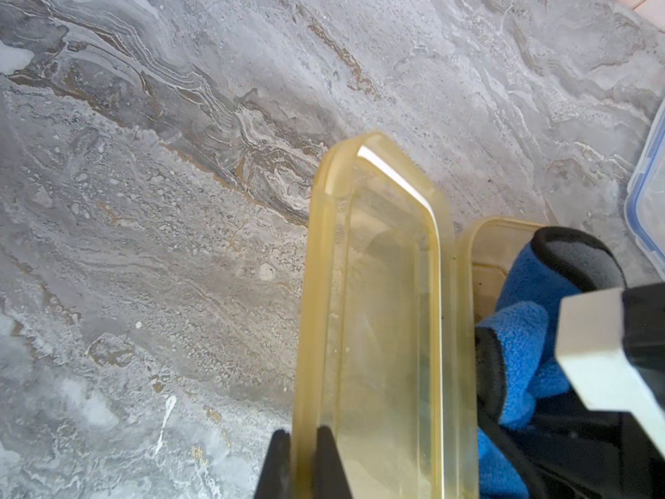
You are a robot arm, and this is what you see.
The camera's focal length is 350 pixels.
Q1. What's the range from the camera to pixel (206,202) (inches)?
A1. 8.1 inches

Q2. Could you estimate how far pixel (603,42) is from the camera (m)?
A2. 0.386 metres

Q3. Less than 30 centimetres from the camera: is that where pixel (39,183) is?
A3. yes

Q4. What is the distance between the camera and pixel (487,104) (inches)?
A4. 12.1 inches

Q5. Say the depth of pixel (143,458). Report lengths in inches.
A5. 6.9 inches

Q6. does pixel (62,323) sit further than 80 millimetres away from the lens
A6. yes

